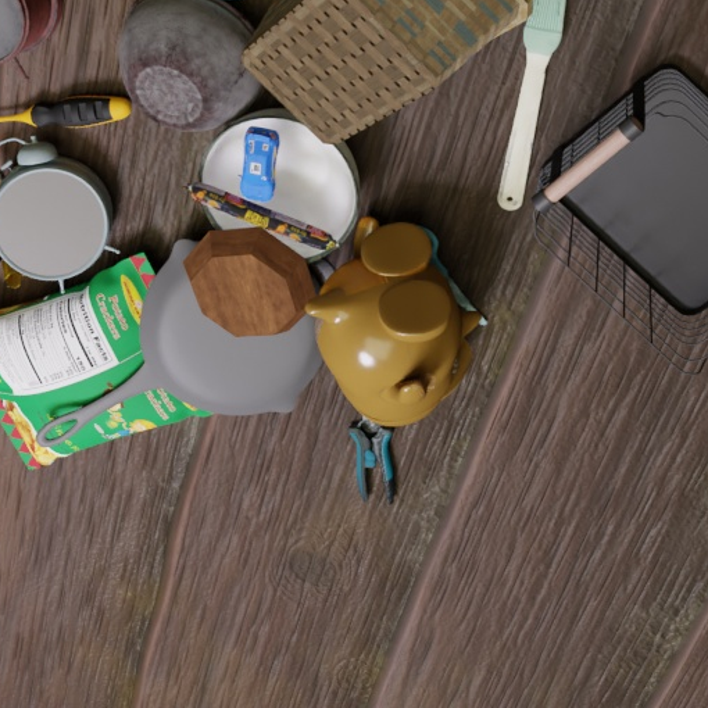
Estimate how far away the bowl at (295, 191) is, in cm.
120.0
